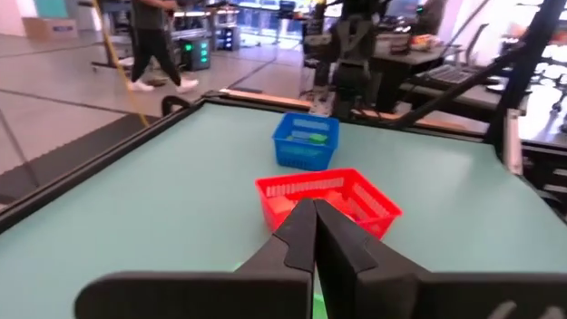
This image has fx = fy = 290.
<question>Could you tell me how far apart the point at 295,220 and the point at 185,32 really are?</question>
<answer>Approximately 481.8 cm</answer>
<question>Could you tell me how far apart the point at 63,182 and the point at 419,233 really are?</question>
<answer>Approximately 49.3 cm</answer>
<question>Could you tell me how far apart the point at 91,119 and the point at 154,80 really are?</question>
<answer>Approximately 135.2 cm</answer>
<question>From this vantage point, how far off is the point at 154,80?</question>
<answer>Approximately 390.1 cm</answer>
